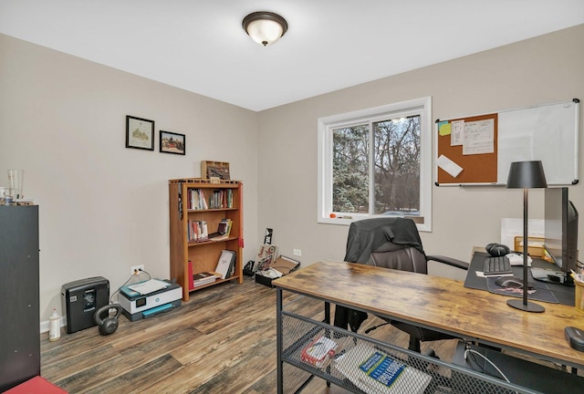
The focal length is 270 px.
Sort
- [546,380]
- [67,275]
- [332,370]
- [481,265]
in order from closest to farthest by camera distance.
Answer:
1. [546,380]
2. [332,370]
3. [481,265]
4. [67,275]

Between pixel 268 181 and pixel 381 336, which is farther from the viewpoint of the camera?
pixel 268 181

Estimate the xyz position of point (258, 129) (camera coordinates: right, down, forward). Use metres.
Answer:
(-0.54, -1.09, 4.43)

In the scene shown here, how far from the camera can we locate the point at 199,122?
365 centimetres

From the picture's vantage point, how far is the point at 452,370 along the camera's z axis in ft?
3.46

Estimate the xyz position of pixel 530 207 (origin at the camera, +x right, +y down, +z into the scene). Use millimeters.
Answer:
(2057, 90, 2354)

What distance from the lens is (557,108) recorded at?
7.36 feet

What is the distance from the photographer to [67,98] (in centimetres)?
258

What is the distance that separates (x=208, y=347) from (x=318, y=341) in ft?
3.91

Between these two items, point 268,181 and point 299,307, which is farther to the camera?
point 268,181

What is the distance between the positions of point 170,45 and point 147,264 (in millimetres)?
2335

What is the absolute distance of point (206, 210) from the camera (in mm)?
3428

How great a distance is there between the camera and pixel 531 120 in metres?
2.34

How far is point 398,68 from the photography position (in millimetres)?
2908

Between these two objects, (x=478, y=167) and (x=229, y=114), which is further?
(x=229, y=114)

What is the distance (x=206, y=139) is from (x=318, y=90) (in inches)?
64.2

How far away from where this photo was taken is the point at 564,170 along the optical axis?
2.24 meters

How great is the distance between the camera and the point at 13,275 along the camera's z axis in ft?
5.24

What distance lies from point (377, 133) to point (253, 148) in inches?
76.7

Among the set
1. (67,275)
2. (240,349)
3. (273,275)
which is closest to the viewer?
(240,349)

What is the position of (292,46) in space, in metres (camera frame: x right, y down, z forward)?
(0.00, -1.35, 2.44)

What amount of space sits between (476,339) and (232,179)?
11.7 feet

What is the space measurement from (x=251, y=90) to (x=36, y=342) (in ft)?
10.2
